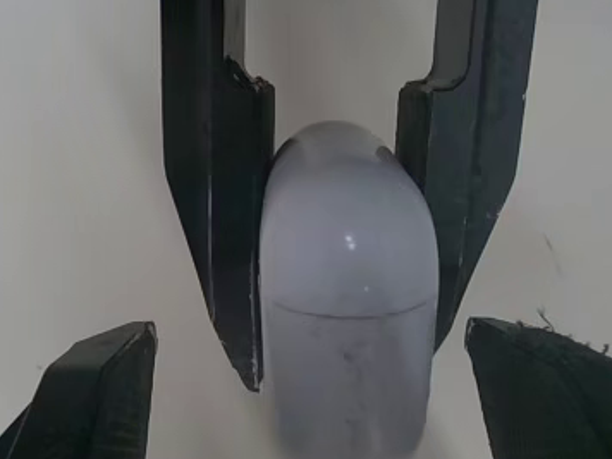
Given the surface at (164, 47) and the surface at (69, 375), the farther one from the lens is the surface at (164, 47).
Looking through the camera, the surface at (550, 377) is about 0.077 metres away.
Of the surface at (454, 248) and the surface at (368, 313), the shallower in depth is the surface at (368, 313).
